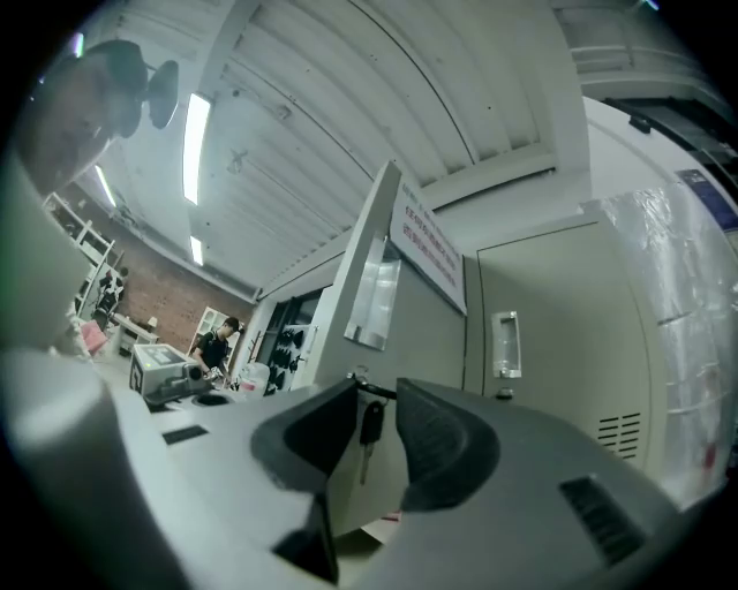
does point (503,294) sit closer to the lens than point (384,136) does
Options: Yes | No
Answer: Yes
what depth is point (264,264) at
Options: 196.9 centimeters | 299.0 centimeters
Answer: 299.0 centimeters
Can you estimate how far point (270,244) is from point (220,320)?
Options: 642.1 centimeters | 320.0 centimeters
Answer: 320.0 centimeters
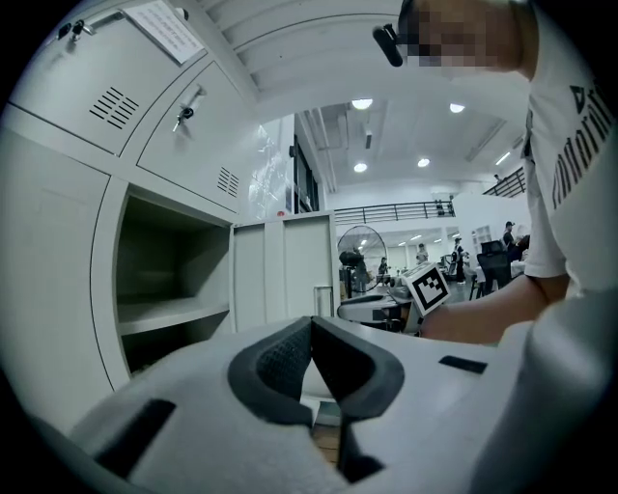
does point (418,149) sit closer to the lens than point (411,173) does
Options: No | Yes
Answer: Yes
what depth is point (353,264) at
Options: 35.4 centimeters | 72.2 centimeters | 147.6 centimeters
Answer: 147.6 centimeters
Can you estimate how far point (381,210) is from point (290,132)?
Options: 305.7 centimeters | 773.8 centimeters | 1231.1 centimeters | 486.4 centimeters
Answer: 486.4 centimeters
